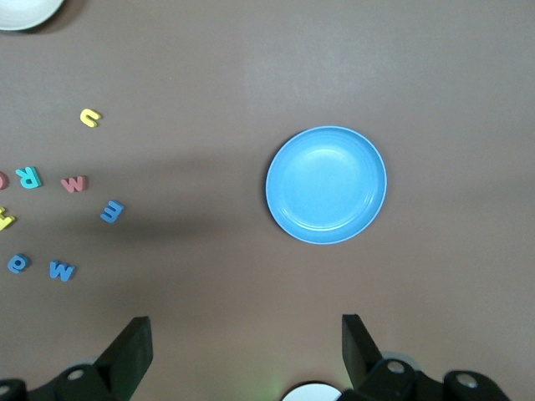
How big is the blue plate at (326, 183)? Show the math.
Real span ~ 19.6 cm
Opposite edges: (266, 185), (386, 185)
Span in the image = 386 - 266 = 120 px
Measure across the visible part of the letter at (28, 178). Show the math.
Real span ~ 3.2 cm
Opposite edges: (25, 169), (33, 188)
Span in the image = sqrt((33 - 25)**2 + (188 - 169)**2) = 21 px
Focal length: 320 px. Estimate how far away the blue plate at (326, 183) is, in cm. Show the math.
Depth = focal length * real span / span in the image = 320 * 19.6 / 120 = 52.3 cm
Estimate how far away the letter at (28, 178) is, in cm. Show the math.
Depth = focal length * real span / span in the image = 320 * 3.2 / 21 = 48.8 cm
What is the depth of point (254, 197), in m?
0.55
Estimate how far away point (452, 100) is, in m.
0.52
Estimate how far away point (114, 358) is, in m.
0.11
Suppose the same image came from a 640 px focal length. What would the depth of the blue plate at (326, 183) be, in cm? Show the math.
Depth = focal length * real span / span in the image = 640 * 19.6 / 120 = 104.5 cm
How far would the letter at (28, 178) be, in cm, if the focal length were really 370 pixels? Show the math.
Depth = focal length * real span / span in the image = 370 * 3.2 / 21 = 56.4 cm
